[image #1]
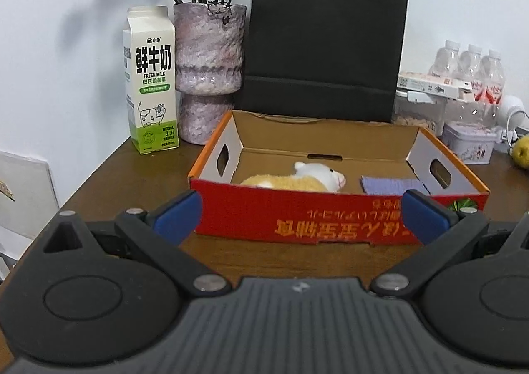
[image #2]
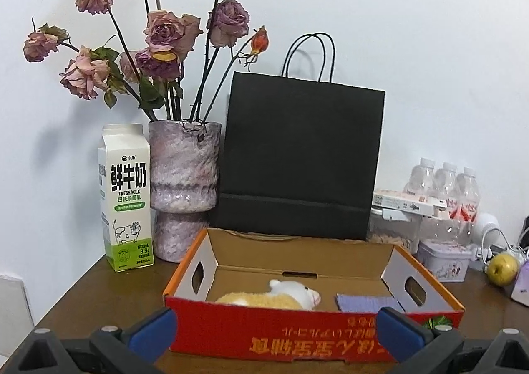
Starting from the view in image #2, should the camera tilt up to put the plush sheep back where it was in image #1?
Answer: no
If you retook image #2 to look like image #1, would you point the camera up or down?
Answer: down
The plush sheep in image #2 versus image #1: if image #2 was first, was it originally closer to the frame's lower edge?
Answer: yes
